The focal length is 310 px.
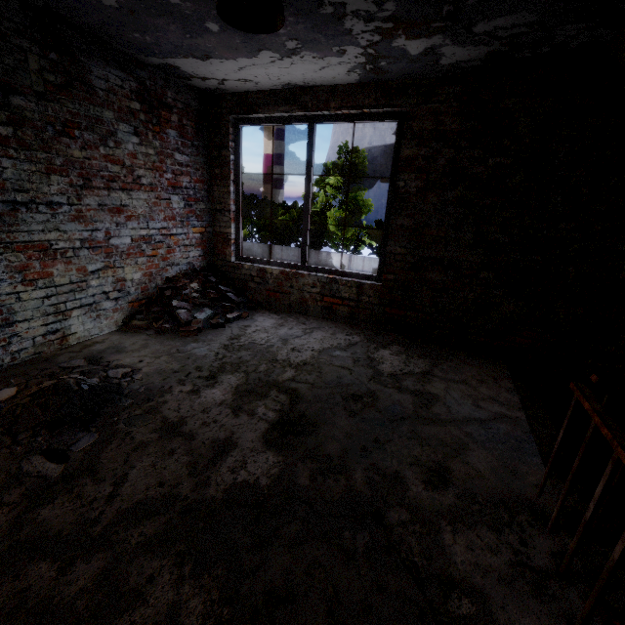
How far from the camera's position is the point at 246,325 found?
4.52 metres

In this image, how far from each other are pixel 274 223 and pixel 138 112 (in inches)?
789

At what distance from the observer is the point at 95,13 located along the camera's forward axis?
9.22ft

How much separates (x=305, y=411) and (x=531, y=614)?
1753mm

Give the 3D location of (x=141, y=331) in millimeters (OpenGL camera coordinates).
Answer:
(-2222, -247, -4051)

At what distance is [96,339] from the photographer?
149 inches

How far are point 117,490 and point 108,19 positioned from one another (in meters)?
3.98

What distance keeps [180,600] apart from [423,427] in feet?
6.52

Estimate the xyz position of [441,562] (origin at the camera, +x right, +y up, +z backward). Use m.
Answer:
(0.67, -1.29, -1.61)

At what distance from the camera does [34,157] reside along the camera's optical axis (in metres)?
2.97

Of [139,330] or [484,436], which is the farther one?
[139,330]

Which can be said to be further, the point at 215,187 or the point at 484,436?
the point at 215,187

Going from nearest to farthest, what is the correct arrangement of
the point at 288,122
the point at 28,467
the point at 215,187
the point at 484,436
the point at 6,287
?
the point at 28,467
the point at 484,436
the point at 6,287
the point at 288,122
the point at 215,187

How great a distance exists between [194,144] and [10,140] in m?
2.35

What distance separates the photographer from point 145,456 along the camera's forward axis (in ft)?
6.99

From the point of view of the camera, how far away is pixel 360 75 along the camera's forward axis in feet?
12.2

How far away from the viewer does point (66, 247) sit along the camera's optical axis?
133 inches

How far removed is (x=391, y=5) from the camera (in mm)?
2418

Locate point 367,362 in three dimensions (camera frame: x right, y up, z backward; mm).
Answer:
(649, -592, -3676)

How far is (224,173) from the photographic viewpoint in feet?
16.4

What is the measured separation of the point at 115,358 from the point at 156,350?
0.41 m

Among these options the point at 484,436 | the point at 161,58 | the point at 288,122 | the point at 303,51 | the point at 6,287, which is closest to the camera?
the point at 484,436

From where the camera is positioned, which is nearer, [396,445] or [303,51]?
[396,445]
